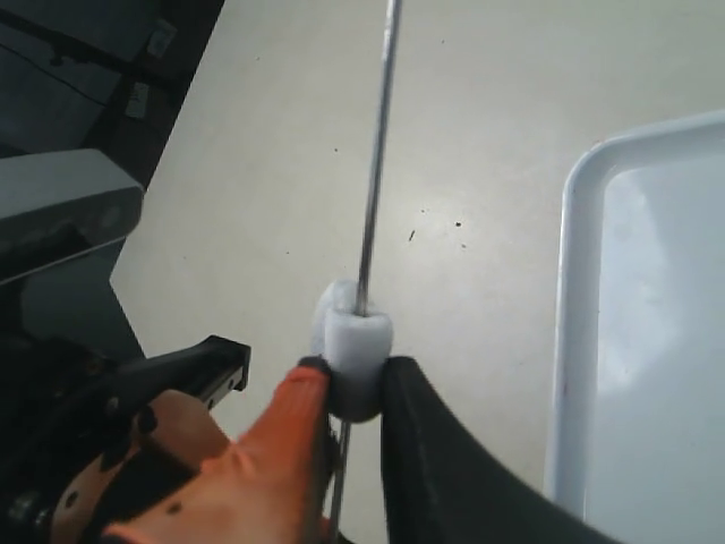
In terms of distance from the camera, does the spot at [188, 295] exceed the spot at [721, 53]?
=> yes
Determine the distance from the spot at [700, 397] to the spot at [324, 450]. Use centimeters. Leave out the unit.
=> 21.6
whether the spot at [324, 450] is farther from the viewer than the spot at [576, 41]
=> no
